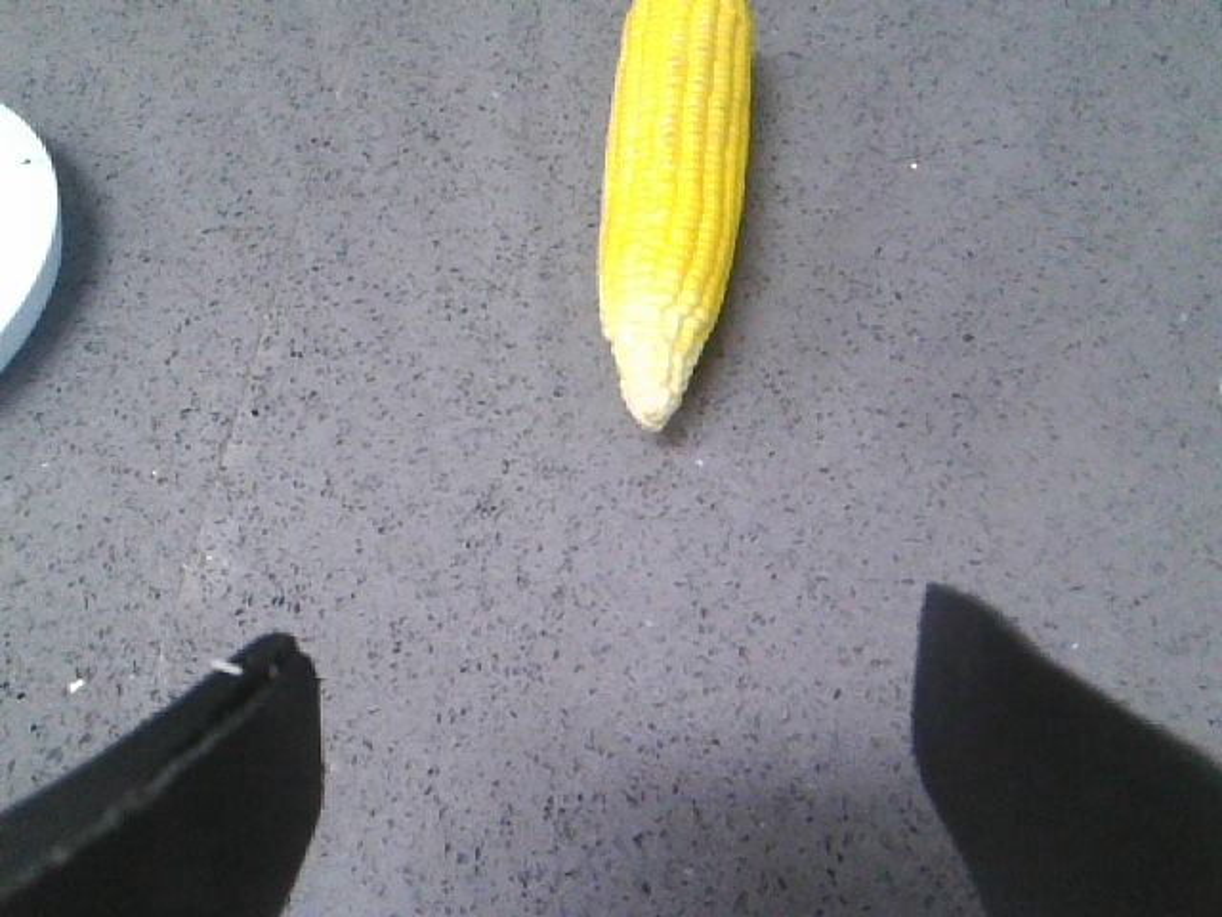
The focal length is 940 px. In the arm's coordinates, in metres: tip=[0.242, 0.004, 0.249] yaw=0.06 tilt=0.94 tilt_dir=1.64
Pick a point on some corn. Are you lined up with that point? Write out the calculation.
Corn: at (676, 188)
Spot straight below the gripper: (646, 877)
Offset right in the image ~ 0.017 m
Offset up in the image ~ 0.188 m
Image right, in the arm's axes = (cos(yaw), sin(yaw)) = (cos(0.06), sin(0.06)) = (0.998, 0.060)
Image up, in the arm's axes = (-sin(yaw), cos(yaw)) = (-0.060, 0.998)
Move = offset right * image right + offset up * image up = 0.017 * (0.998, 0.060) + 0.188 * (-0.060, 0.998) = (0.006, 0.189) m
Target = tip + move = (0.242, 0.004) + (0.006, 0.189) = (0.248, 0.193) m
Distance to move = sqrt(0.006**2 + 0.189**2) = 0.189 m
Lined up (within 0.02 m)? 0.189 >= 0.02, so no
